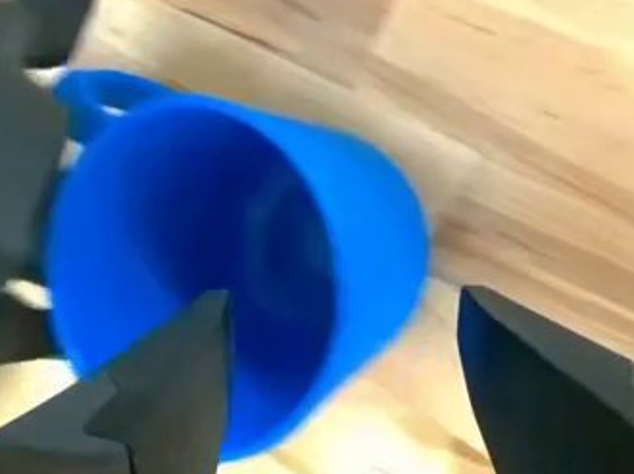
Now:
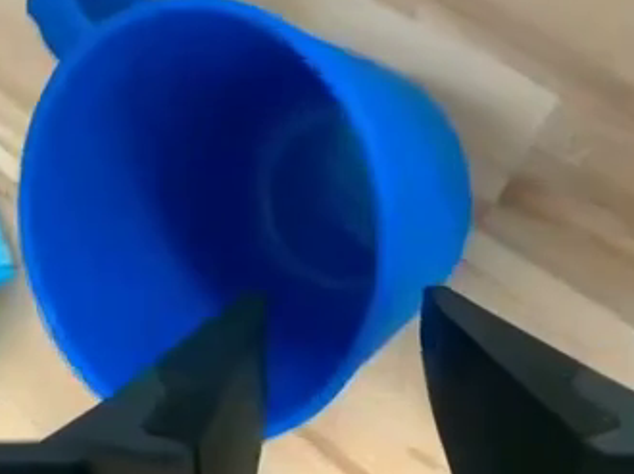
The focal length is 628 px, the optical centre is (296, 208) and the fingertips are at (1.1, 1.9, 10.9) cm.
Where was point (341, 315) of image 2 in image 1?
[309, 344]
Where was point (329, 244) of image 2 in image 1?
[298, 285]
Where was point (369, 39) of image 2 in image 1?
[319, 107]
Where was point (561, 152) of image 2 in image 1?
[484, 199]
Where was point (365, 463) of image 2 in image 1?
out of view
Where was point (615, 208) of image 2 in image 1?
[529, 244]
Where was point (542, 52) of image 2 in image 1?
[463, 117]
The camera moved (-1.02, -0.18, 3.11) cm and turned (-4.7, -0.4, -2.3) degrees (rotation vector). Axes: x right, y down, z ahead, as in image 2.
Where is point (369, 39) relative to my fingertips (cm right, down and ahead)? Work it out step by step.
Match in image 1: (319, 107)
Lens distortion: small
Corrected for the turn = (319, 107) rotated by (4.7, 0.4, 2.3) degrees = (329, 54)
Parallax in x = 329 - 369 = -40 px
Pixels from centre = 329 - 296 = 33 px
Depth = (focal length * move right - pixels from centre * move ahead) / parallax = (628 * (-1.02) - 33 * 3.11) / (-40) = (-640.56 - 102.63) / (-40) = -743.19 / (-40) = 18.6 cm
Right of the camera = (x - centre x) * depth / focal length = (369 - 296) * 18.6 / 628 = 2.2 cm
Down from the camera = (y - centre y) * depth / focal length = (39 - 208) * 18.6 / 628 = -5.0 cm
From the fingertips = (right, down, depth) - fingertips = (2.2, -5.0, 18.6) - (1.1, 1.9, 10.9) = (1.1, -6.9, 7.7) cm
Between the fingers? no
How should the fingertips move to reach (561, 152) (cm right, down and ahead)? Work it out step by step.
Match in image 1: (484, 199)
Lens distortion: small
Corrected for the turn = (484, 199) rotated by (4.7, 0.4, 2.3) degrees = (491, 155)
Parallax in x = 491 - 561 = -70 px
Pixels from centre = 491 - 296 = 195 px
Depth = (focal length * move right - pixels from centre * move ahead) / parallax = (628 * (-1.02) - 195 * 3.11) / (-70) = (-640.56 - 606.45) / (-70) = -1247.01 / (-70) = 17.8 cm
Right of the camera = (x - centre x) * depth / focal length = (561 - 296) * 17.8 / 628 = 7.5 cm
Down from the camera = (y - centre y) * depth / focal length = (152 - 208) * 17.8 / 628 = -1.6 cm
From the fingertips = (right, down, depth) - fingertips = (7.5, -1.6, 17.8) - (1.1, 1.9, 10.9) = (6.4, -3.5, 6.9) cm
Between the fingers? no
